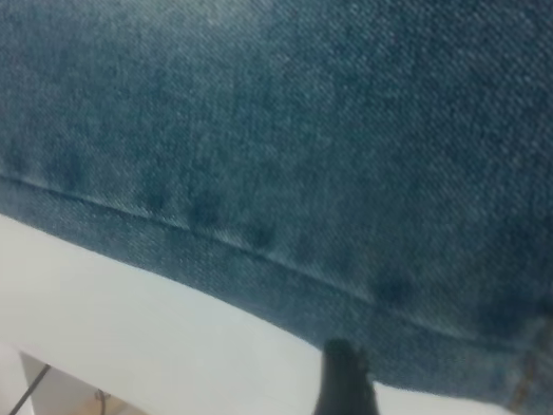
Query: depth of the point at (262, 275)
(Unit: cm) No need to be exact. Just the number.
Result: 17
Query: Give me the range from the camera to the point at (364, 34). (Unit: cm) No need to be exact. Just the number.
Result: 14
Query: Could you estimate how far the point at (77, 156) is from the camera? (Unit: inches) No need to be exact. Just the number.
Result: 8
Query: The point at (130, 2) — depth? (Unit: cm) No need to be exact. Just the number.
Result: 16
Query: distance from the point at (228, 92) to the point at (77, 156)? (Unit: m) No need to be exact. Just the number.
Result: 0.06
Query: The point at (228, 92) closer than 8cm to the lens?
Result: no
